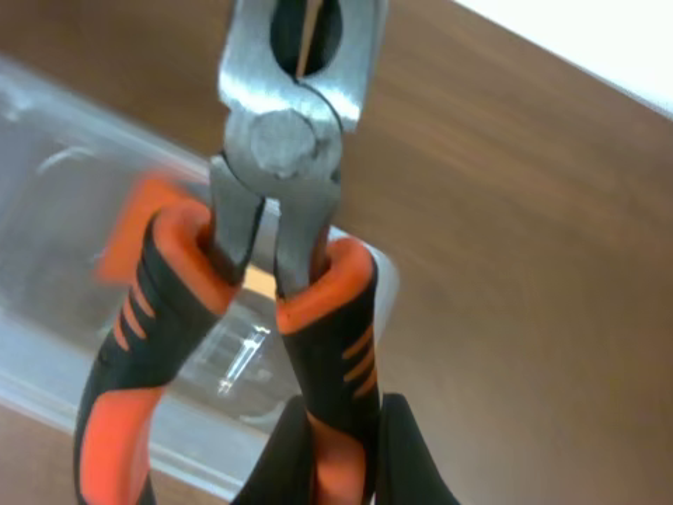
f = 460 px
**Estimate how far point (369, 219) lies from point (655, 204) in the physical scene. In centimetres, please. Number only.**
28.0

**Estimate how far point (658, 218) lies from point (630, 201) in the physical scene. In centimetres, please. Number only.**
3.2

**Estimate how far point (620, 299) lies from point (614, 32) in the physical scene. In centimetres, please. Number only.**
23.6

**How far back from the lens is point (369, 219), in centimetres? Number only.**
40.9

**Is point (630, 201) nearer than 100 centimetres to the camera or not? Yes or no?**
yes

